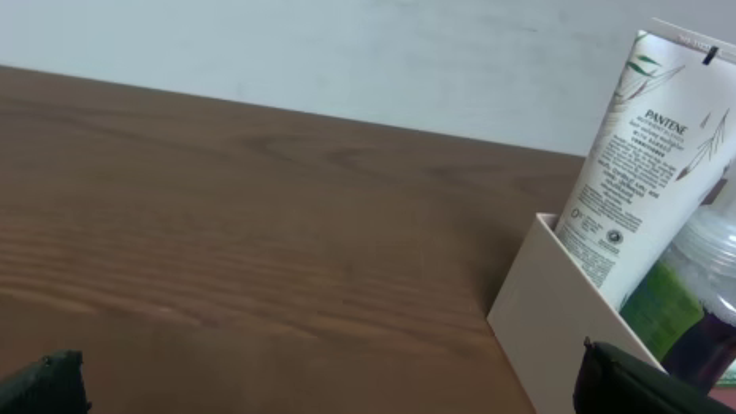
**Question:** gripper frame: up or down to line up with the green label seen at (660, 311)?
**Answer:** down

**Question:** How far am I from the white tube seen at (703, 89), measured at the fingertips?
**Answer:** 24.3 cm

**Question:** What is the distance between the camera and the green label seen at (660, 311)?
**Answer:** 27.7 cm

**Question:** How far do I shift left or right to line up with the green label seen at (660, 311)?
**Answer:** right by 18.6 cm

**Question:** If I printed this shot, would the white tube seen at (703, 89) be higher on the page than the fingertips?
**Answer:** yes

